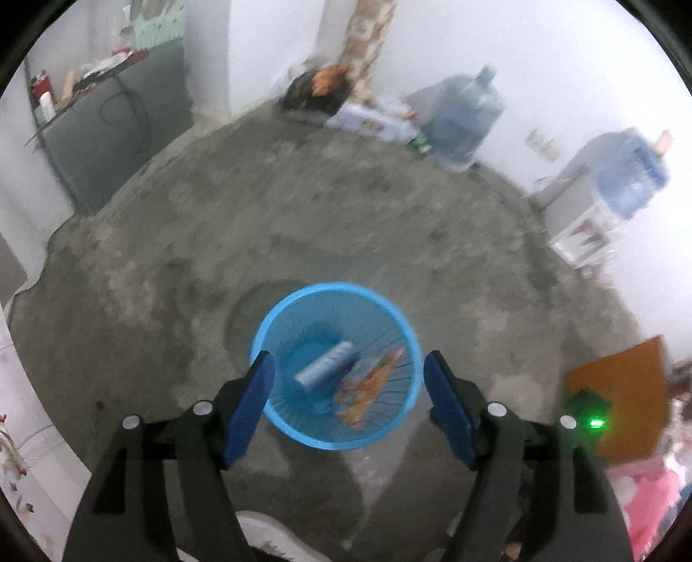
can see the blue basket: yes
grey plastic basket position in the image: not in this picture
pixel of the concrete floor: [346, 216]
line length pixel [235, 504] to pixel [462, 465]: 55.5 cm
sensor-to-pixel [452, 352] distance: 64.6 cm
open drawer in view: no
